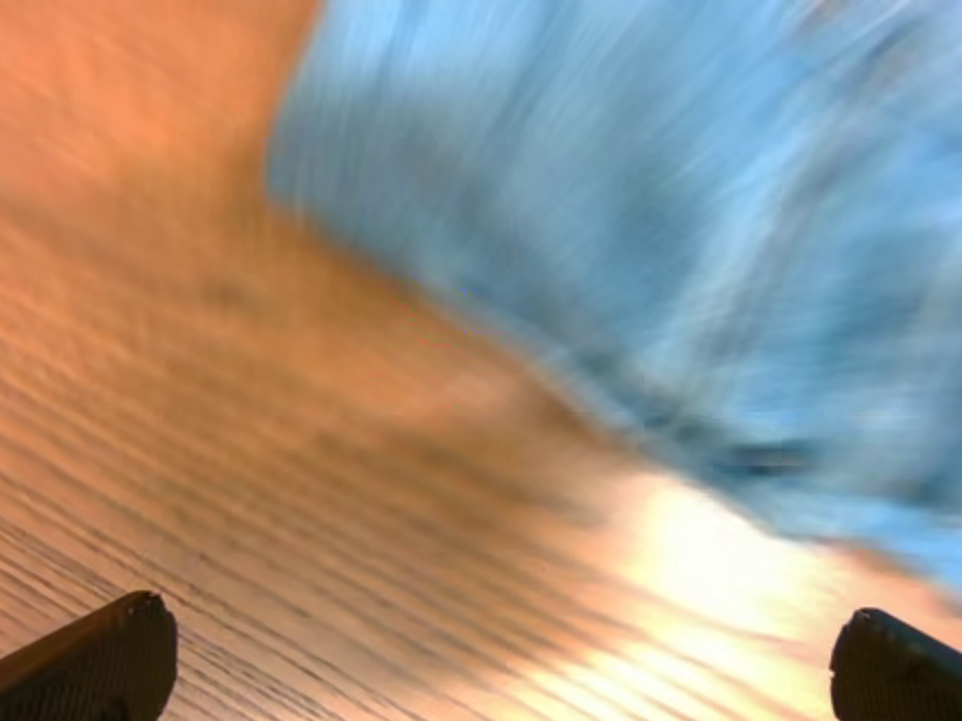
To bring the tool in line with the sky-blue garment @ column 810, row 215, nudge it right.
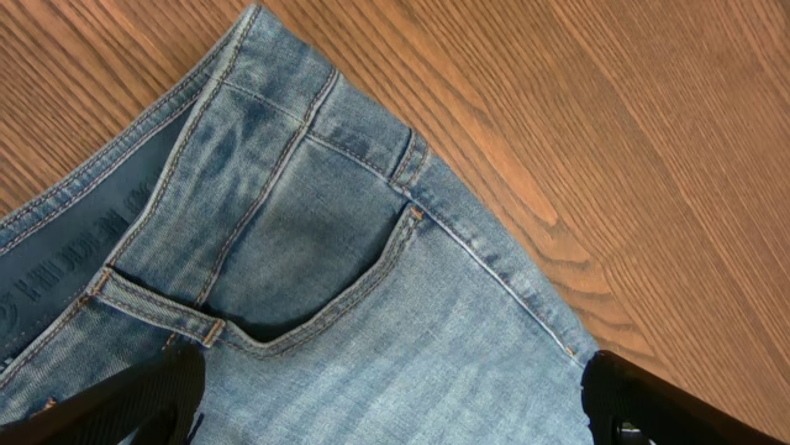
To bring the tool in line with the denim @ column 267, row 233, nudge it left.
